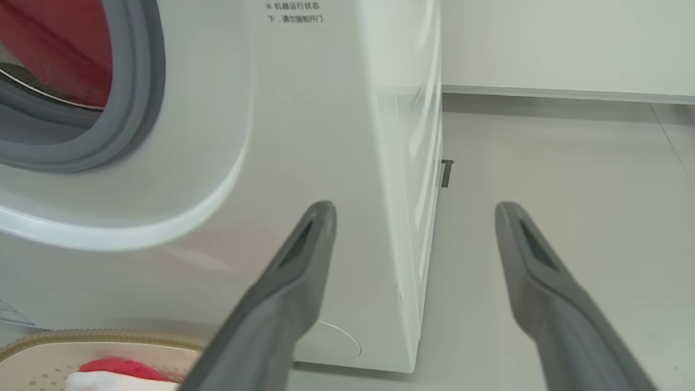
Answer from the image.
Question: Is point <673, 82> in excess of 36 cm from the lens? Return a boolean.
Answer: True

